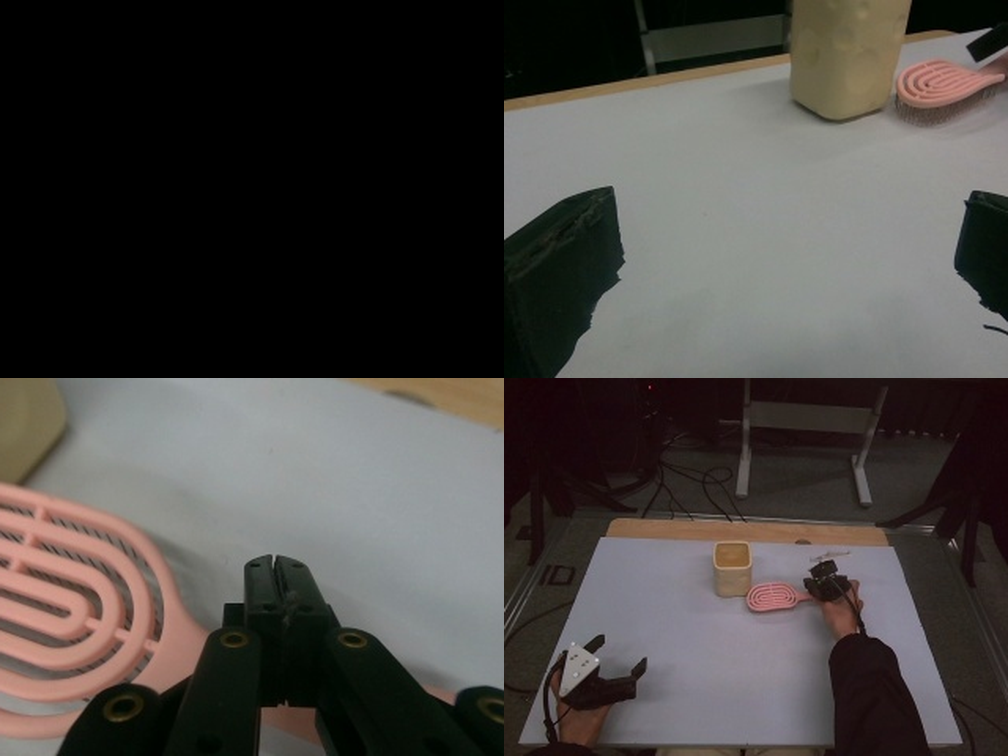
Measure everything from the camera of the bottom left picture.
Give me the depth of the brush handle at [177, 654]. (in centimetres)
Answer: 10.7
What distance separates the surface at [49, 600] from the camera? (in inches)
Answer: 4.2
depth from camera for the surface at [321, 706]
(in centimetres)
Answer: 7.6
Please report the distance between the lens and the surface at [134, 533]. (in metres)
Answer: 0.115
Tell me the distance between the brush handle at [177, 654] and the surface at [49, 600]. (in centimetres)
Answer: 4.5
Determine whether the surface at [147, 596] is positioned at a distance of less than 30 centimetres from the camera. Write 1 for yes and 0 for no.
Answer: 1
